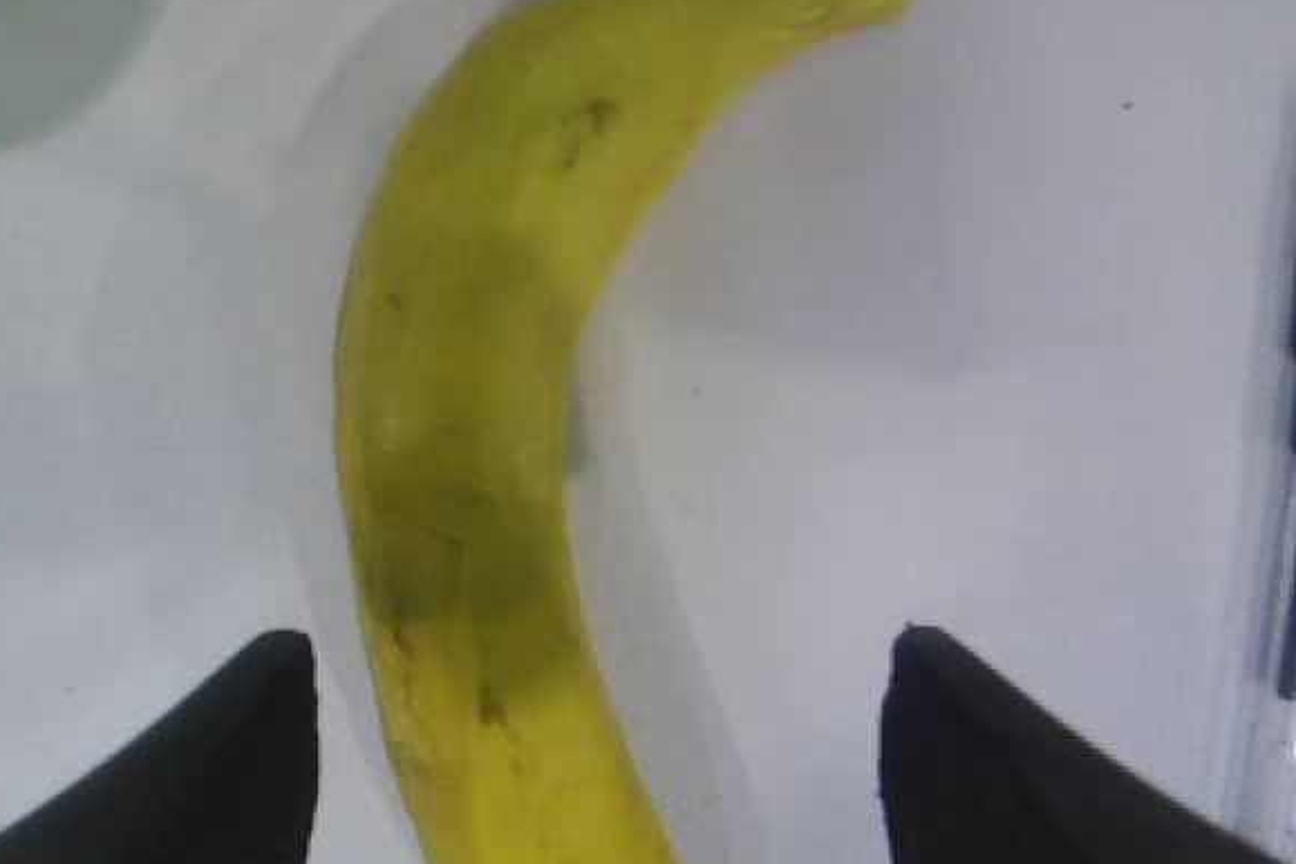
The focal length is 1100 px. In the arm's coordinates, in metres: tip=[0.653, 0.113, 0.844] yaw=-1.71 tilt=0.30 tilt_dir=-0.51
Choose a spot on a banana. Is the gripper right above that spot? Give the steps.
Banana: at (527, 168)
Where the gripper would land: (574, 636)
Offset right in the image ~ -0.007 m
Offset up in the image ~ 0.061 m
Image right, in the arm's axes = (cos(yaw), sin(yaw)) = (cos(-1.71), sin(-1.71)) = (-0.139, -0.990)
Image up, in the arm's axes = (-sin(yaw), cos(yaw)) = (0.990, -0.139)
Move = offset right * image right + offset up * image up = -0.007 * (-0.139, -0.990) + 0.061 * (0.990, -0.139) = (0.061, -0.002) m
Target = tip + move = (0.653, 0.113) + (0.061, -0.002) = (0.714, 0.111) m
Distance to move = sqrt(0.061**2 + (-0.002)**2) = 0.061 m
Lined up (within 0.02 m)? 0.061 >= 0.02, so no
